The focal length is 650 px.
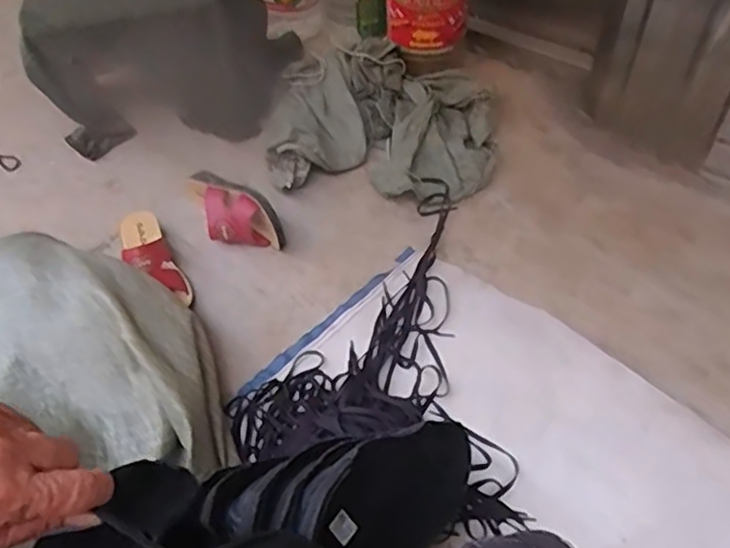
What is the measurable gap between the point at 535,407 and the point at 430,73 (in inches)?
28.33

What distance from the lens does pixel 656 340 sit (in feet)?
3.037

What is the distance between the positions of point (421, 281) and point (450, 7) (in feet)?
1.826

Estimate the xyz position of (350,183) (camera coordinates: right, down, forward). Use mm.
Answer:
(-27, -161, 1161)

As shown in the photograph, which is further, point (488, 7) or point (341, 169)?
point (488, 7)

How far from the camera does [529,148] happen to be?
114.5 centimetres

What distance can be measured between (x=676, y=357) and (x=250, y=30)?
99.9cm

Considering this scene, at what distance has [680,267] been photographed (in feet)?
3.359

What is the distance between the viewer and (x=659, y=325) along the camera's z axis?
3.091ft

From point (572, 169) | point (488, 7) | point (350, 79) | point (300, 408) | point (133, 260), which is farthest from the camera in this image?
point (488, 7)

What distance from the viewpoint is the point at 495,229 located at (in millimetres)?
1080

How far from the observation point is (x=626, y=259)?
40.64 inches

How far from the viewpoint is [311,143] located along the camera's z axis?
44.58 inches

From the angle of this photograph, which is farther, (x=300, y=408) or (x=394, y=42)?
(x=394, y=42)

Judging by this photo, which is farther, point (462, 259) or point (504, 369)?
point (462, 259)

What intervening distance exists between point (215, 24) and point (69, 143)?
370 millimetres

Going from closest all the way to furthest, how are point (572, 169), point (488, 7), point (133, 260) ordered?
point (133, 260)
point (572, 169)
point (488, 7)

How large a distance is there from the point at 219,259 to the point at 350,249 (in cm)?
21.5

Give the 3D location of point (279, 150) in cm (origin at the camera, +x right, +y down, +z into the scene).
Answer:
(-14.9, -21.4, 112.7)

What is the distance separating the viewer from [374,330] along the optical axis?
3.143 feet

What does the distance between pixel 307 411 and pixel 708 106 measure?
82.0 cm

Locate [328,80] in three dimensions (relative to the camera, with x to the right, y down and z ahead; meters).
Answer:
(-0.069, -0.365, 1.232)

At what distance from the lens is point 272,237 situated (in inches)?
41.78
